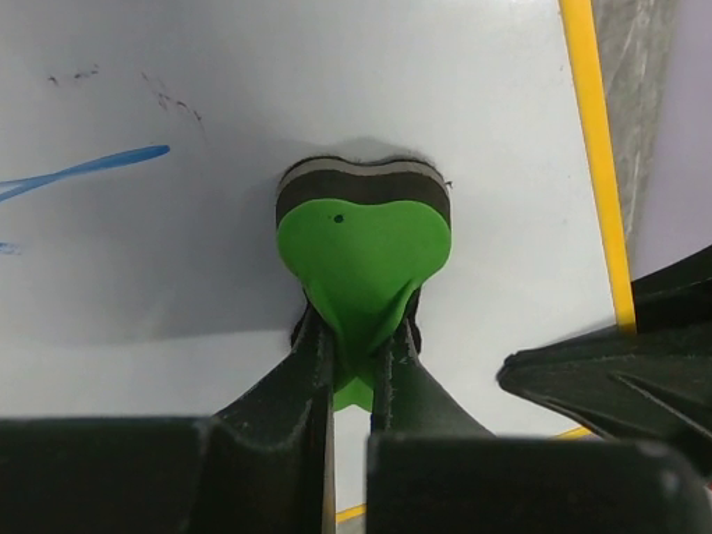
> Using depth, how far is the spot at pixel [362, 99] from the spot at pixel [677, 20]?
1. 37.7 inches
2. 10.2 inches
3. 24.4 inches
4. 15.8 inches
3
> What is the Euclidean distance between the spot at pixel [474, 255] and the spot at pixel [298, 135]?
1. 4.8 inches
2. 3.3 inches
3. 1.6 inches
4. 2.3 inches
4
> Next, the distance between the spot at pixel [186, 57] and the spot at pixel [583, 269].
1. 7.0 inches
2. 4.6 inches
2
> Where along the depth axis is the spot at pixel [474, 255], counting from the camera?
1. 5.7 inches
2. 11.8 inches
3. 24.4 inches
1
> What's the distance to the spot at pixel [576, 313] from the camera position?
1. 2.7 inches
2. 6.5 inches
3. 1.7 inches
4. 4.2 inches
2
